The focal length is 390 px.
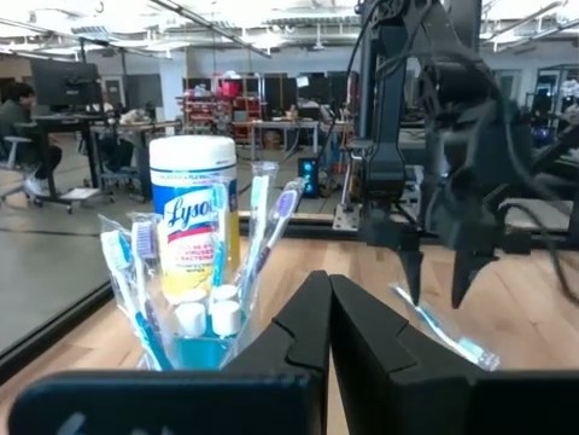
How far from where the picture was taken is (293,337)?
69mm

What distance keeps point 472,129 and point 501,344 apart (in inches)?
8.85

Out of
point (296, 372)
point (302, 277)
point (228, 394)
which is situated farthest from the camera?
point (302, 277)

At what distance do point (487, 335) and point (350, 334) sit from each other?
0.409 metres

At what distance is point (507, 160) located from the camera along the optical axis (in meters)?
0.339

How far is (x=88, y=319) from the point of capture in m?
0.453

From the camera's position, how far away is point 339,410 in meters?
0.324

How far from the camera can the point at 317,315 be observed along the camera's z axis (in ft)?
0.256

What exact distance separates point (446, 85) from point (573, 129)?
1.376 feet

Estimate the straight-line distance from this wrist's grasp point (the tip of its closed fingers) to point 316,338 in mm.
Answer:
41

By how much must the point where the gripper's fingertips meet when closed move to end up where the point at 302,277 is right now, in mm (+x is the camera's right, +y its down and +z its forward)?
(7, 65, 448)

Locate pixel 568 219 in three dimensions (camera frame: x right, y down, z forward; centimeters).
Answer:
(49.4, 0.3, 68.1)

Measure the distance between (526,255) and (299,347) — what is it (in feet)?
2.238

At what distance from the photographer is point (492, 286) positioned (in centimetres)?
52.6

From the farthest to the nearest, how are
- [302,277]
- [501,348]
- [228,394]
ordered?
[302,277] → [501,348] → [228,394]

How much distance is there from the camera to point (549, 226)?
682 mm

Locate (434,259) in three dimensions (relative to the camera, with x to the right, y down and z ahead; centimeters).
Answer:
(23.0, 6.6, 61.6)

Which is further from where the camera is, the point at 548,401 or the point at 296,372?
the point at 296,372

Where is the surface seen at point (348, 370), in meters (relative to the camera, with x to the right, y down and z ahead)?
(0.012, 0.032, 0.082)

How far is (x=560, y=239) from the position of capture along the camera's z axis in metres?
0.649

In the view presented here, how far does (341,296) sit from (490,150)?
31.2 cm

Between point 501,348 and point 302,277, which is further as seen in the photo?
point 302,277

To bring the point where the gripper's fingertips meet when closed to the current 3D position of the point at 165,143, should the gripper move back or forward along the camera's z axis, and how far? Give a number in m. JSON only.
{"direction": "forward", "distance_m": 0.341}

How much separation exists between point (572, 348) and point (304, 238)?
421mm

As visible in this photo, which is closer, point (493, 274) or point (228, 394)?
point (228, 394)

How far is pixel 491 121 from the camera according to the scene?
13.43 inches

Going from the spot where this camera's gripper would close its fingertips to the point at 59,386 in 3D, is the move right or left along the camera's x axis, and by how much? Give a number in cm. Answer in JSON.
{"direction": "left", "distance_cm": 3.2}
